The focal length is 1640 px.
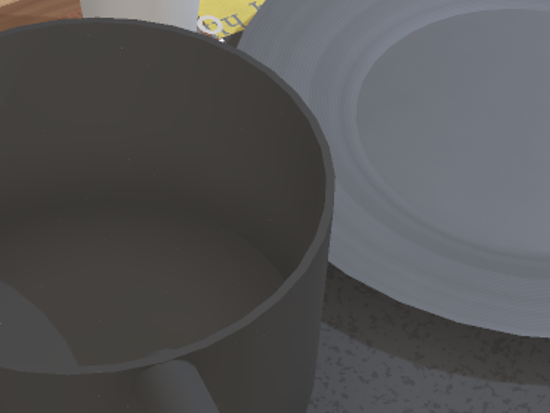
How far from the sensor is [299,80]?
715mm

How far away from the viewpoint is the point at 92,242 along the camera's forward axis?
0.655 meters

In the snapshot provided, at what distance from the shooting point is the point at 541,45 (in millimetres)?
746

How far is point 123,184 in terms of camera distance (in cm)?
66.7

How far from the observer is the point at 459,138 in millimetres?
702

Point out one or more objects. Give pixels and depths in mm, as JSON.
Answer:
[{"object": "pot", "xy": [92, 259], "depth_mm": 648}]
